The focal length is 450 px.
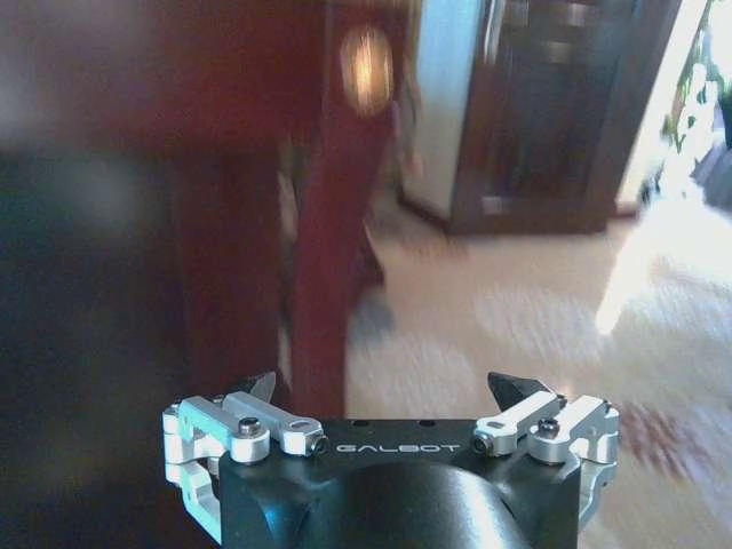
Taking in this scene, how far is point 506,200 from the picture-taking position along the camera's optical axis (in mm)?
1934

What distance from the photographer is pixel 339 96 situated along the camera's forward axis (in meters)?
0.35

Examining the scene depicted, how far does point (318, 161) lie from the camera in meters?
0.38

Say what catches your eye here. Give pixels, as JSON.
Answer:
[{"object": "table", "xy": [206, 172]}]

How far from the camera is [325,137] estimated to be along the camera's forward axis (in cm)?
36.9

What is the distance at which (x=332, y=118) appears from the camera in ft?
1.18

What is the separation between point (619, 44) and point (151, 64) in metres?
1.96

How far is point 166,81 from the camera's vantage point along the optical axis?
0.30 m

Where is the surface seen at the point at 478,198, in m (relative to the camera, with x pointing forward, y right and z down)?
(1.903, 0.499, -0.337)

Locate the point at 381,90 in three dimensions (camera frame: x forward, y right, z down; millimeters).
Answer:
(363, 16, -152)

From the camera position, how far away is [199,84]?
0.31m

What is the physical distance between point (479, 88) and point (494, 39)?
0.17 metres

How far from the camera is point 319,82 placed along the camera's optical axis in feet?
1.12
